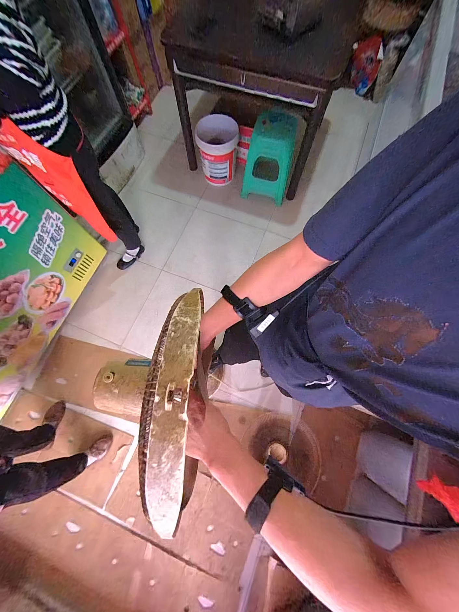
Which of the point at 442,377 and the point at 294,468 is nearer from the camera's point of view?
the point at 442,377

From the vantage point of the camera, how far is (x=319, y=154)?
1.53 metres

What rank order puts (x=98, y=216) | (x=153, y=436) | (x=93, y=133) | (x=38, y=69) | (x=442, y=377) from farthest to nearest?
1. (x=93, y=133)
2. (x=98, y=216)
3. (x=38, y=69)
4. (x=153, y=436)
5. (x=442, y=377)

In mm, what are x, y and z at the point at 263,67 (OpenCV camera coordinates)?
(151, -1059, 957)

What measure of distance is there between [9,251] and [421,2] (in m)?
2.42

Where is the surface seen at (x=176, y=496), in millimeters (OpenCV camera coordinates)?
(-64, 230, 261)

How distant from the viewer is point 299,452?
3.954ft

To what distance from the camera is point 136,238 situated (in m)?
1.44

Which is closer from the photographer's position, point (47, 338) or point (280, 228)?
point (47, 338)

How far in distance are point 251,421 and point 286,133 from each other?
64.81 inches

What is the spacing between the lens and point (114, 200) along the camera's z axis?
1.23 m

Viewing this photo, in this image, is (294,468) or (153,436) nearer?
(153,436)

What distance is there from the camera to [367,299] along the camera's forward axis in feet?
0.81

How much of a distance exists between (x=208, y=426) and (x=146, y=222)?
1609mm

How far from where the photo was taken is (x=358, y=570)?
0.726 ft

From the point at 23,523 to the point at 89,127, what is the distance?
225.8 centimetres

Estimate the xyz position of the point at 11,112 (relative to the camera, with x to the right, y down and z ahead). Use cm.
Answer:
(-68.4, -60.6, 67.6)

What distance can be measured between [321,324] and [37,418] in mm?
1649

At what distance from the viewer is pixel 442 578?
0.19m

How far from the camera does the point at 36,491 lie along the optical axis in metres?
0.82

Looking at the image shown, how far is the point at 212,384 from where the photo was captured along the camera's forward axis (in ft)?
4.23

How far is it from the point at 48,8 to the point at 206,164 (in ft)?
3.18

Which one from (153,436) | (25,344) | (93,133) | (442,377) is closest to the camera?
(442,377)
